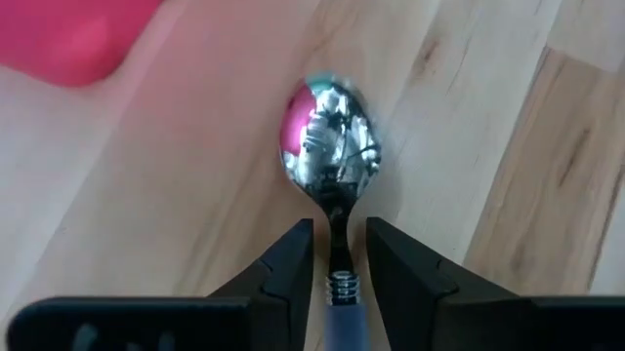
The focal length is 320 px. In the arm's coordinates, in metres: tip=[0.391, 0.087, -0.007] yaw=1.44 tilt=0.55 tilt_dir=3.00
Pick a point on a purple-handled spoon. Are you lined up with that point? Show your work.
Purple-handled spoon: at (329, 157)
Spot straight below the gripper: (343, 233)
Gap right in the picture ≈ -0.006 m
Gap up in the picture ≈ 0.022 m
Picture right, in the arm's axes = (cos(yaw), sin(yaw)) = (cos(1.44), sin(1.44)) = (0.130, 0.991)
Picture up, in the arm's axes = (-sin(yaw), cos(yaw)) = (-0.991, 0.130)
Move = gap right × picture right + gap up × picture up = -0.006 × (0.130, 0.991) + 0.022 × (-0.991, 0.130) = (-0.023, -0.003) m
Goal = tip + move = (0.391, 0.087) + (-0.023, -0.003) = (0.368, 0.084) m
Length of the move = √((-0.023)² + (-0.003)²) = 0.023 m
Lined up (within 0.02 m)? 0.023 ≥ 0.02, so no
